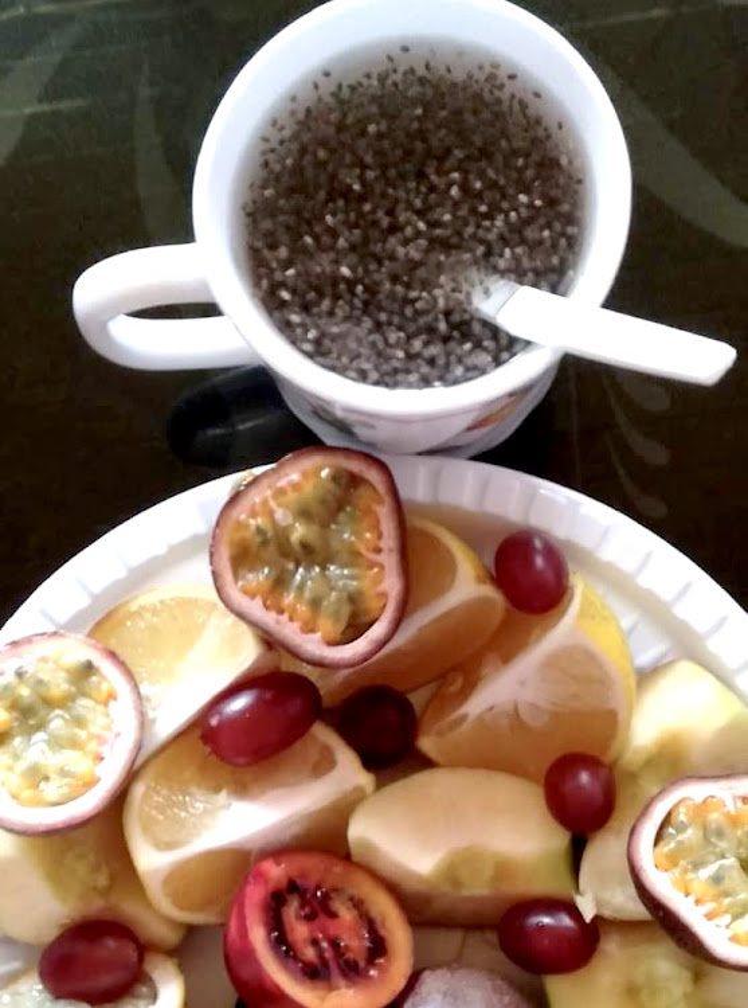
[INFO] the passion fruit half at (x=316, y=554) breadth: 0.050 metres.
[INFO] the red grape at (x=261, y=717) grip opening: 0.018 metres.
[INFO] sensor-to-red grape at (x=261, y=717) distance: 0.505 metres.
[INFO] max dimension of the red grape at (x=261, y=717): 0.029 metres.
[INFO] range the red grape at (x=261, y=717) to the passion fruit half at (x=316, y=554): 0.039 metres.
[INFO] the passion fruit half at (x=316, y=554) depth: 0.506 metres.
